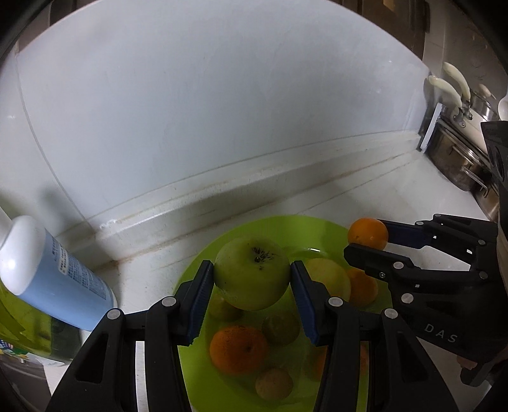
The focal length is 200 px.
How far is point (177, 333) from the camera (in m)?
0.06
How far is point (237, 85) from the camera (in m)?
0.14
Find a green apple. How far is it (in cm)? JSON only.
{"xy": [251, 271], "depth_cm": 10.1}
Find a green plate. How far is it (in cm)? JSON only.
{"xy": [305, 238], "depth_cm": 19.1}
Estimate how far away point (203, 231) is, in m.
0.22
